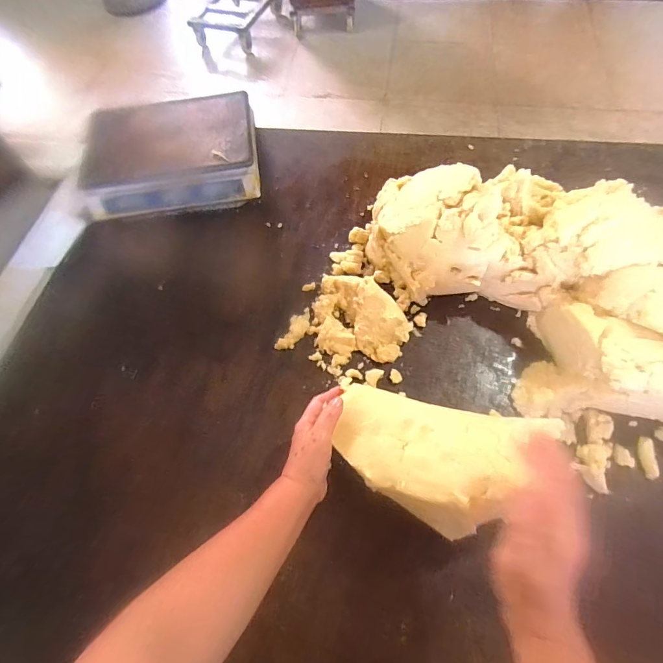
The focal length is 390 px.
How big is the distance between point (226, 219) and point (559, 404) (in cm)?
71.4

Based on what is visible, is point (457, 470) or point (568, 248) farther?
point (568, 248)

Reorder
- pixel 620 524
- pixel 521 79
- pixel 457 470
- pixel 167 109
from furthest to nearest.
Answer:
1. pixel 521 79
2. pixel 167 109
3. pixel 620 524
4. pixel 457 470

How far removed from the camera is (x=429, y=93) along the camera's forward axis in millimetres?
2206

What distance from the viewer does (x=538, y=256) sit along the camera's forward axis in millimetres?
592

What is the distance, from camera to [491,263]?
60.6cm

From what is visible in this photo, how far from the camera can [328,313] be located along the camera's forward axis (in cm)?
68.6

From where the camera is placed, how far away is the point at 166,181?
78.4cm

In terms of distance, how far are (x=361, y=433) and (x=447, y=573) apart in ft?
0.740

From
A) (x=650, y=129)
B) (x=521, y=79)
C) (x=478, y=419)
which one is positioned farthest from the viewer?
(x=521, y=79)

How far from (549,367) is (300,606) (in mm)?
499

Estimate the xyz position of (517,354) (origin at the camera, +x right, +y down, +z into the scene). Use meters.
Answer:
(0.306, 0.038, 0.636)

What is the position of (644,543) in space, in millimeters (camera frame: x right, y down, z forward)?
(432, 293, 534)

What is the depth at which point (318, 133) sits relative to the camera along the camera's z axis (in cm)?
91.6

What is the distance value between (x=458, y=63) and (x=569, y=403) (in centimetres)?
247.1

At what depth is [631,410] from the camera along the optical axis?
0.546 meters

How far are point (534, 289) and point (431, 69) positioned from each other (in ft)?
7.507

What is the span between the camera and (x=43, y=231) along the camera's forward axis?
959 mm

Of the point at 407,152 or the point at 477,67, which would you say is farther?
the point at 477,67

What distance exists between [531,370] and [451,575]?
32.0 centimetres

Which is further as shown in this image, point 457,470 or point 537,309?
point 537,309

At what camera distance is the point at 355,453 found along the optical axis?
0.457m

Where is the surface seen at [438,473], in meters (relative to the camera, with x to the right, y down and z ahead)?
(0.117, 0.156, 0.424)
